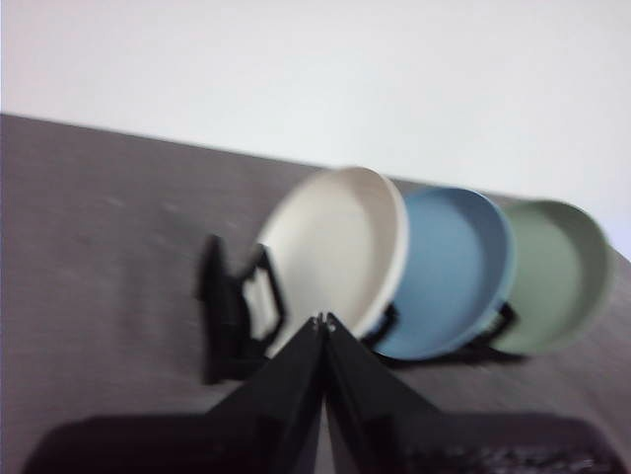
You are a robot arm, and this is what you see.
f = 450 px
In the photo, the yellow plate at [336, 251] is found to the right of the gripper.
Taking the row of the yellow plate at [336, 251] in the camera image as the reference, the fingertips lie below it.
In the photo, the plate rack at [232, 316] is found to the left of the gripper.
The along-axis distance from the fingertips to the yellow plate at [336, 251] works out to 306mm.
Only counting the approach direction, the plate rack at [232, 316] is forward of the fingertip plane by 214mm.
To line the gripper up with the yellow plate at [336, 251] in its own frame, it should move 12mm right and 97mm down.
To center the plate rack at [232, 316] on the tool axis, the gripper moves 75mm left and 117mm down.
